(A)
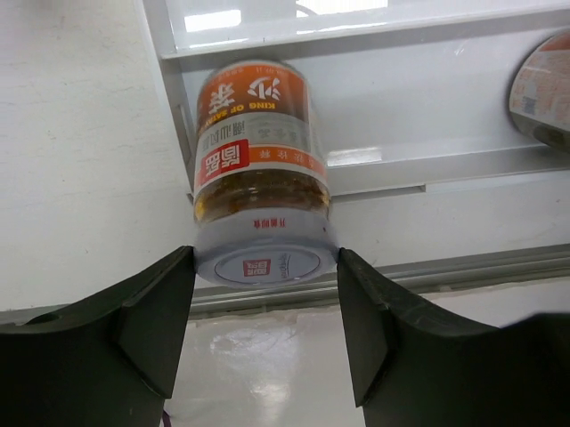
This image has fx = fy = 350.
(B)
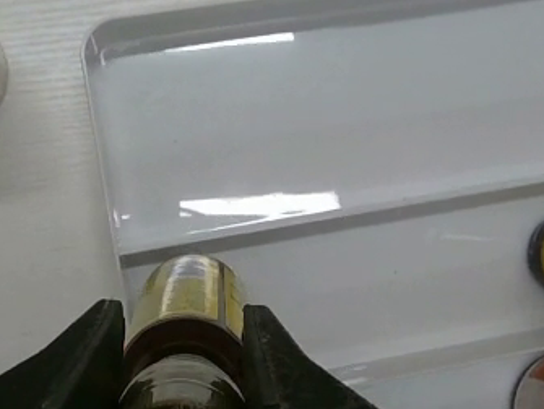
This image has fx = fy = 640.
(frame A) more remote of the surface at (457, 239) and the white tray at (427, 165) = the surface at (457, 239)
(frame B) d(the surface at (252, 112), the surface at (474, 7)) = 128 millimeters
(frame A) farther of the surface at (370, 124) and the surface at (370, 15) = the surface at (370, 124)
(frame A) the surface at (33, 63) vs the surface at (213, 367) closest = the surface at (33, 63)
